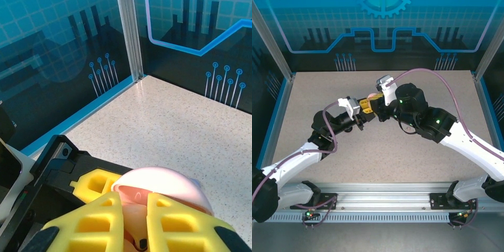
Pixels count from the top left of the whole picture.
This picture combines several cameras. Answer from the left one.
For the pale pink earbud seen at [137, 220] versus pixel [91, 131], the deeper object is pixel [91, 131].
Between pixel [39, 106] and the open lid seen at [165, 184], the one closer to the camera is the open lid seen at [165, 184].
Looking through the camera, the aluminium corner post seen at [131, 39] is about 793mm away.
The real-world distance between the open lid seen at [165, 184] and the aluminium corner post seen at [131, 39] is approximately 788mm.
